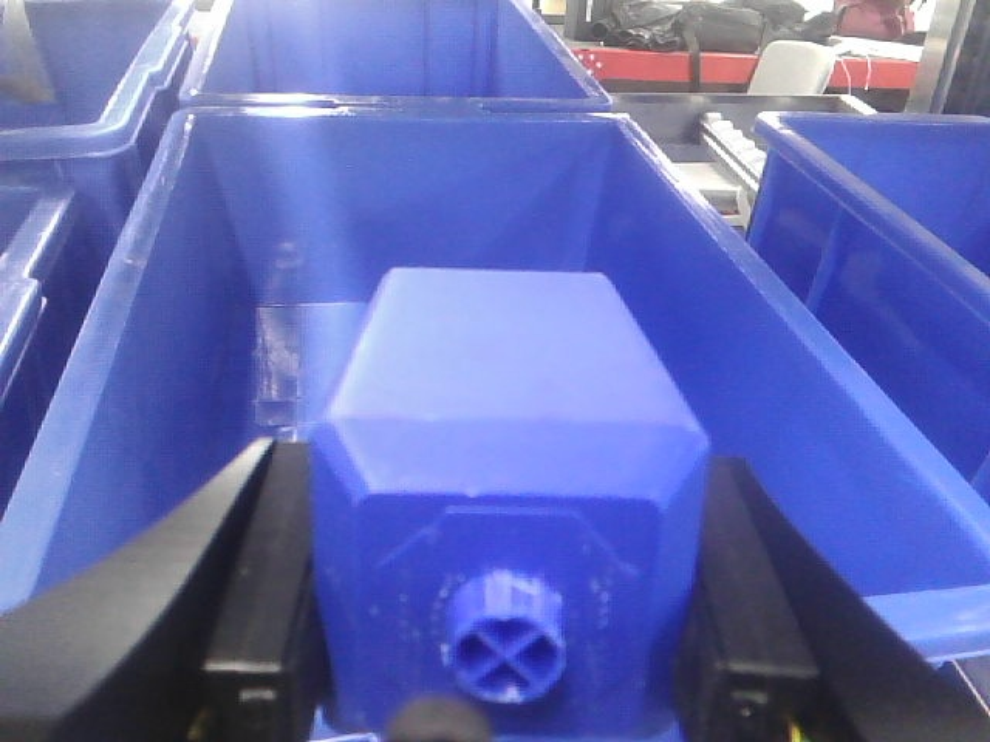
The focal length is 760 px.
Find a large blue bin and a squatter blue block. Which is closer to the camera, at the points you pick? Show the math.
Large blue bin: pixel (489, 54), depth ≈ 98.5 cm
Squatter blue block: pixel (514, 449), depth ≈ 7.7 cm
Comparison: 7.7 < 98.5
Answer: squatter blue block
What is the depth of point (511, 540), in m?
0.075
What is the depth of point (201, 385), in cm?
49.1
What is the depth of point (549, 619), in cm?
7.7
